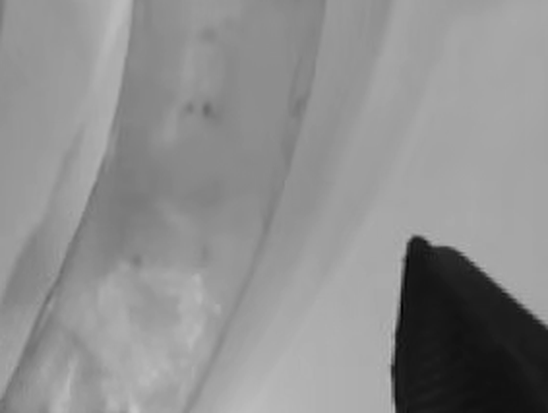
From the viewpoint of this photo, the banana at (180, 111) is 163mm away.
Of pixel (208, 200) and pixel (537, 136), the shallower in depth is pixel (208, 200).
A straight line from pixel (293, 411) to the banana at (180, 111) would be 86mm long.
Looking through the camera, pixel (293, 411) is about 219mm away.
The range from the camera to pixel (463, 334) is 100mm.
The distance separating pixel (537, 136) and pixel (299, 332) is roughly 66mm.
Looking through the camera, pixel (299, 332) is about 215mm away.
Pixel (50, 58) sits 198mm from the camera.
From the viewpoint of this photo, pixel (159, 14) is 163mm away.
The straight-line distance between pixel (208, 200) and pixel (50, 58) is 57mm.
